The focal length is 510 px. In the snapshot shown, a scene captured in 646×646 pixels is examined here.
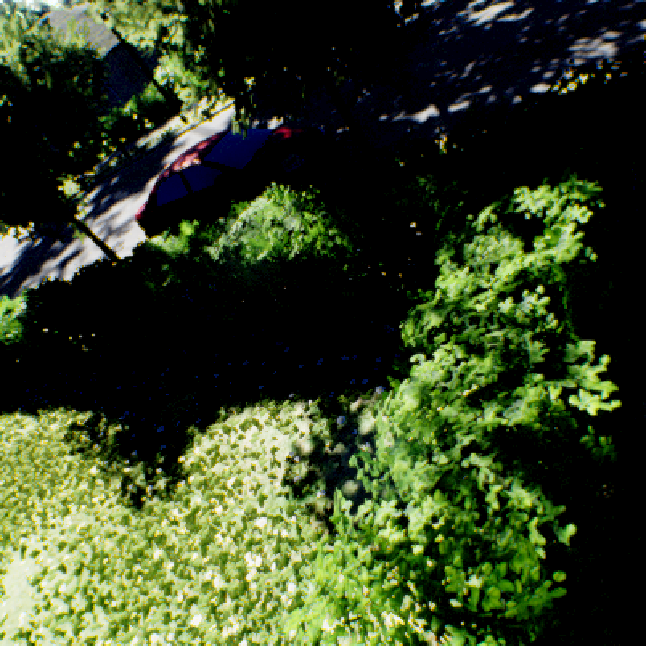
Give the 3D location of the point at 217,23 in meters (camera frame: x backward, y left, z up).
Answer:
(-5.50, 1.11, 3.13)

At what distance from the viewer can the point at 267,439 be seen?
5.78 m

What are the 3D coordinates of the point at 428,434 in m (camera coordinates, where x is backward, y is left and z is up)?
(-2.76, -0.56, -0.61)

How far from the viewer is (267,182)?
964 cm

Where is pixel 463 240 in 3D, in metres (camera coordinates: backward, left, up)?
(-4.15, -1.11, 0.64)

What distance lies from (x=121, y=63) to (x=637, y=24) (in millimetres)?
39671

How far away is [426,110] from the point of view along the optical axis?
10014 millimetres

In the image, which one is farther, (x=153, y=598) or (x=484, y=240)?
(x=153, y=598)

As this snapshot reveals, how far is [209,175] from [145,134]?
61.0 ft

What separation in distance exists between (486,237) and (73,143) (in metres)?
9.64

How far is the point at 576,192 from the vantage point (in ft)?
11.4

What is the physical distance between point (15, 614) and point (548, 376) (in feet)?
20.7

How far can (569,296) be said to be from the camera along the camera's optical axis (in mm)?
3219

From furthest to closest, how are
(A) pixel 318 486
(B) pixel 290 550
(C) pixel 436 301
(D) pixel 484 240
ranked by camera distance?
(A) pixel 318 486, (B) pixel 290 550, (D) pixel 484 240, (C) pixel 436 301

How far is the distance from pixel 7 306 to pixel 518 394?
1110 centimetres

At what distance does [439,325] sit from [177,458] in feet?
13.8

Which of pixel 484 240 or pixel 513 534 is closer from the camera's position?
pixel 513 534

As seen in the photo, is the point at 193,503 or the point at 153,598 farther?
the point at 193,503

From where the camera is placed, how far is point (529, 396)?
2.50m

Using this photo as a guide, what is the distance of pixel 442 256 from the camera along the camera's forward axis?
13.2 ft

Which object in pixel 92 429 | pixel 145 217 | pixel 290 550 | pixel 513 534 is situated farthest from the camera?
pixel 145 217

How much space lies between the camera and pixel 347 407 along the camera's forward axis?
542cm

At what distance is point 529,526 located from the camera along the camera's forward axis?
206 centimetres
